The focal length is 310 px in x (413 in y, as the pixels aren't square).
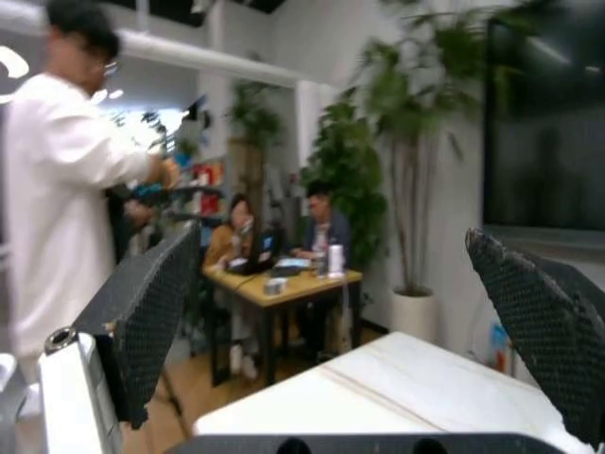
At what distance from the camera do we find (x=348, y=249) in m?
2.536

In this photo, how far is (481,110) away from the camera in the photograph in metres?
2.285

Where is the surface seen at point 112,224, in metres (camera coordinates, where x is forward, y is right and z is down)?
(1.164, -0.706, -0.014)

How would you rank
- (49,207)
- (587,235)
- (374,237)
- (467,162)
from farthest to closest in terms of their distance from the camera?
1. (374,237)
2. (467,162)
3. (587,235)
4. (49,207)

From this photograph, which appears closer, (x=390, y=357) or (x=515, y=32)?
(x=390, y=357)

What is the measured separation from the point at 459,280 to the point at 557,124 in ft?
3.569

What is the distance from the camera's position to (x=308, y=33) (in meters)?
3.936

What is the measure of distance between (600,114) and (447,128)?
0.957 m

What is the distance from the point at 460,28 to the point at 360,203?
1315 mm

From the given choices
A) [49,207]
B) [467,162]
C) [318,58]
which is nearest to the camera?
[49,207]

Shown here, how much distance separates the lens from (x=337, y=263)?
6.726 feet

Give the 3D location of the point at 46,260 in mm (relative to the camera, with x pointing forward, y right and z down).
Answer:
(981, -805, 75)

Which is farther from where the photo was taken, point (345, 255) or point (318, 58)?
point (318, 58)

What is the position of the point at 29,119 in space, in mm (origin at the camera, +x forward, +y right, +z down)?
(918, -804, -247)

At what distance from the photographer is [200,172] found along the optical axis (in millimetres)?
3320

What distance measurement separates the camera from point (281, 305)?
174.4cm

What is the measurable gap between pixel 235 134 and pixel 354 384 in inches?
138.84

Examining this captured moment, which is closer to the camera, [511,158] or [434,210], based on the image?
[511,158]

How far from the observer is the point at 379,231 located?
3.193 meters

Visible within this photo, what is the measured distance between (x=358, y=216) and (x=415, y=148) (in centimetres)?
69.6

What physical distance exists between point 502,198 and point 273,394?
2.089 m

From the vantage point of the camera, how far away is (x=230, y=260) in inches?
100.76

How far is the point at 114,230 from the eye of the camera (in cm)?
119.0
